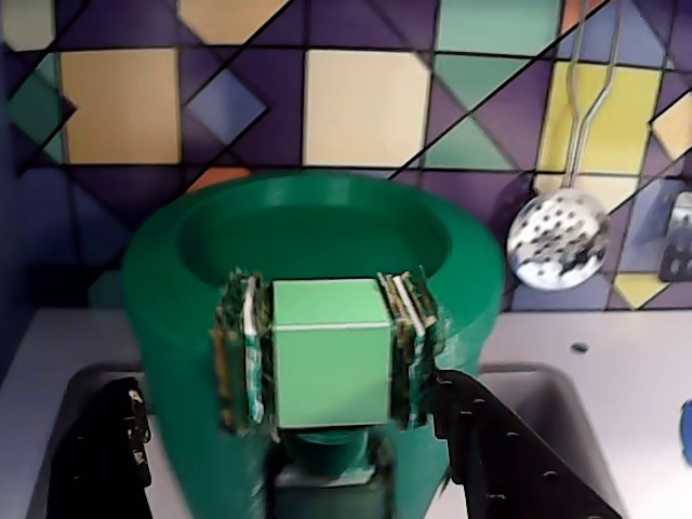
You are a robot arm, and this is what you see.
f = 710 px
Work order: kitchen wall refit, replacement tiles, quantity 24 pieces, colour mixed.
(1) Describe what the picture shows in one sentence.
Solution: A gripper with dark fingers is in front of a large green container on a light surface, with a colourful geometric tiled wall and hanging metal utensils behind it.
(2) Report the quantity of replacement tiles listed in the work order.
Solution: The work order lists 24 pieces.
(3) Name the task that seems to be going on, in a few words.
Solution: Handling a green container
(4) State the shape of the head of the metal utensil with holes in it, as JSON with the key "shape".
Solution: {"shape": "round"}
(5) How far apart are point (x=93, y=334) and the slotted spoon near (x=556, y=240) in real space, point to point (centimeters)?
Solution: Around 24.2 cm
